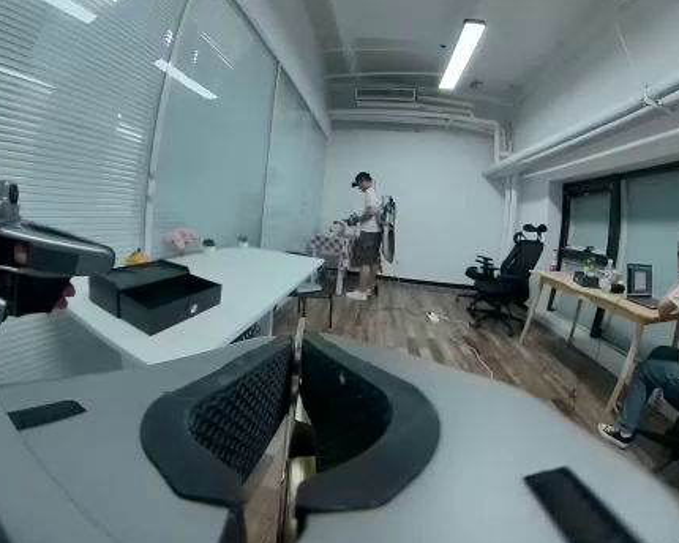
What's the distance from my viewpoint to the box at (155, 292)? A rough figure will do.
0.52 m from the camera.
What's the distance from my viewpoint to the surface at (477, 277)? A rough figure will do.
3.15 m from the camera.
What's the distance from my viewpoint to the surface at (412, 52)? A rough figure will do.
2.41 m from the camera.
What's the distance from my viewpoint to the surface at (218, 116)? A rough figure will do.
1.04 m from the camera.
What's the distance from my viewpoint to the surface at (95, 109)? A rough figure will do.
0.41 m from the camera.
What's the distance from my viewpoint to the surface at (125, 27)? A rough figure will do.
0.35 m from the camera.
